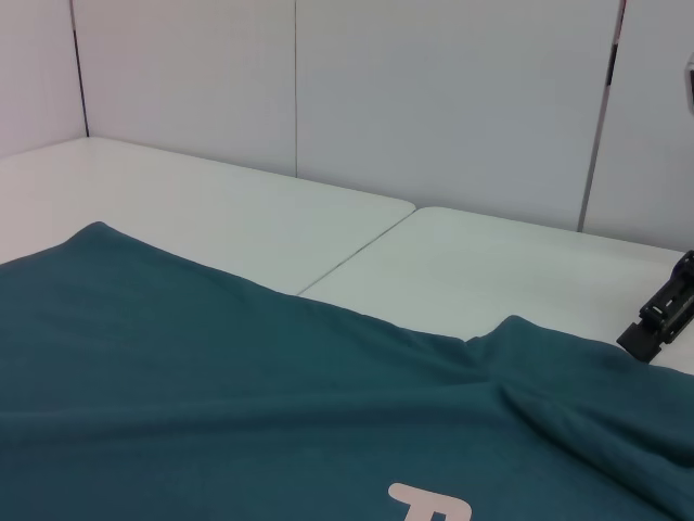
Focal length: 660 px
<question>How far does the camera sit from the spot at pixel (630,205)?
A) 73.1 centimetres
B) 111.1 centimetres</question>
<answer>A)</answer>
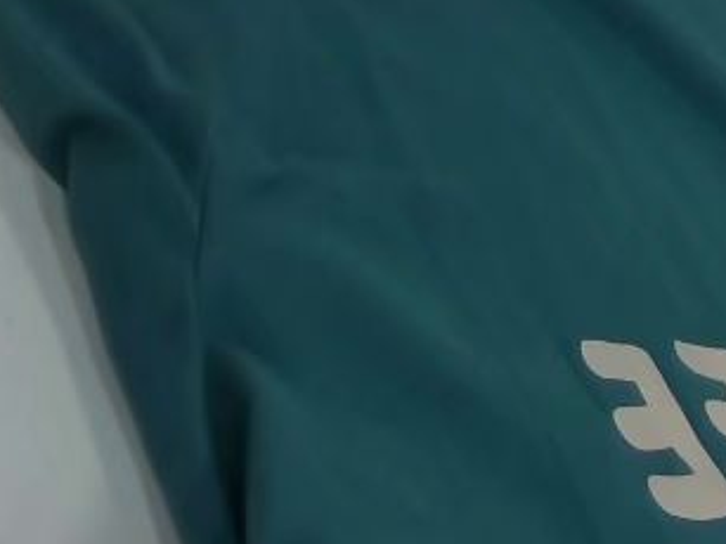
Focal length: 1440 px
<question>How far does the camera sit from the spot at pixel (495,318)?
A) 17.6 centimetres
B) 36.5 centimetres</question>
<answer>B)</answer>
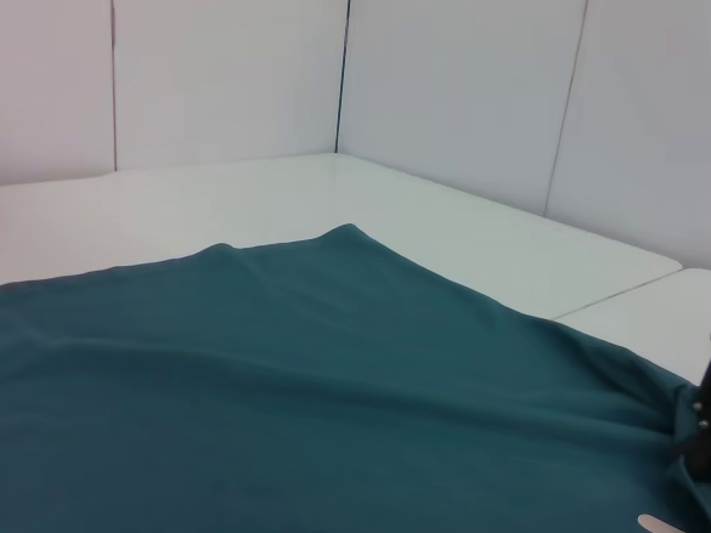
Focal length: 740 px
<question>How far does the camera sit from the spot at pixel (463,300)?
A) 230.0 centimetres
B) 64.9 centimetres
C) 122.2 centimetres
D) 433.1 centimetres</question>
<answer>B)</answer>
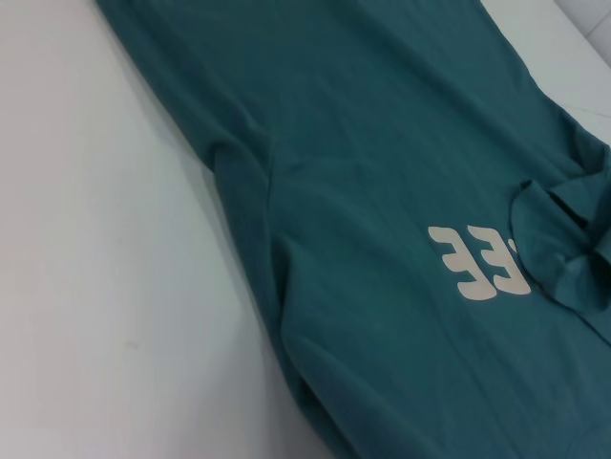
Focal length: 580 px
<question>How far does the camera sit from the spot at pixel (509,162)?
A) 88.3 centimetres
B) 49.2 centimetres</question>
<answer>B)</answer>
